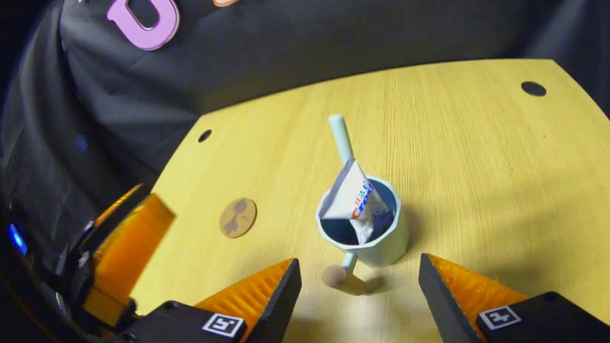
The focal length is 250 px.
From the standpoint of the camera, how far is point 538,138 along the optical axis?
0.23 metres

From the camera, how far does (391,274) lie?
0.23m

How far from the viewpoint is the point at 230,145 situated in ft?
1.83

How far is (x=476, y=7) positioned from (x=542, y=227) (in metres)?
0.51

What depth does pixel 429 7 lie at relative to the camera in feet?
1.10

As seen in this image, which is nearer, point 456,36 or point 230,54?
point 456,36

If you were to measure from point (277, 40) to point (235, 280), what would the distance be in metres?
0.57

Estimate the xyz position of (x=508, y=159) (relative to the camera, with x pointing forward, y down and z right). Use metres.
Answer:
(0.239, -0.015, 0.273)

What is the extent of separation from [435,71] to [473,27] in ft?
0.54

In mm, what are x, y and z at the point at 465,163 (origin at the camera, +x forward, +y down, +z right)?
(271, -10, 215)

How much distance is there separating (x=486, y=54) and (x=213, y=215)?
726 mm

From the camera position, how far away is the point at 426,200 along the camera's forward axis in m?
0.27

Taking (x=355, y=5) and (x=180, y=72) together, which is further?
(x=180, y=72)

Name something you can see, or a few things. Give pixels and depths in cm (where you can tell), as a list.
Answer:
- coaster [238,217]: 38.6 cm
- cup [371,237]
- toothbrush [340,139]
- toothpaste [355,200]

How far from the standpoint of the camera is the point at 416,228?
0.824 feet

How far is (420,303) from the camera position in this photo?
193 mm

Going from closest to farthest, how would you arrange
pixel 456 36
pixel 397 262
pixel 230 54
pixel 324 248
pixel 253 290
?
1. pixel 253 290
2. pixel 397 262
3. pixel 324 248
4. pixel 456 36
5. pixel 230 54

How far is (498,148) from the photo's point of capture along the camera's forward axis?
0.26 metres
